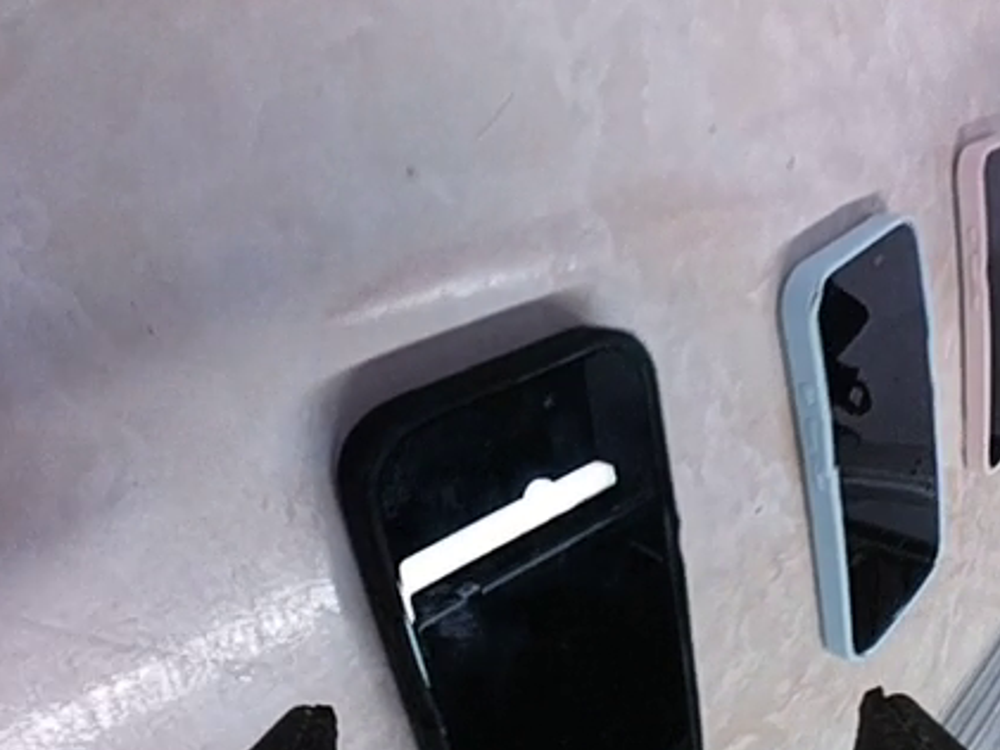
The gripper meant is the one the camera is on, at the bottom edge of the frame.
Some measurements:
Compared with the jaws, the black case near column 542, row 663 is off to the left.
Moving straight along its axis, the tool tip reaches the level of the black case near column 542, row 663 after 6.1cm.
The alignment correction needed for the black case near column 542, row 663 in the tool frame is 1.1cm to the left and 5.3cm down.
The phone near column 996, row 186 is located 30.8cm from the end effector's fingertips.
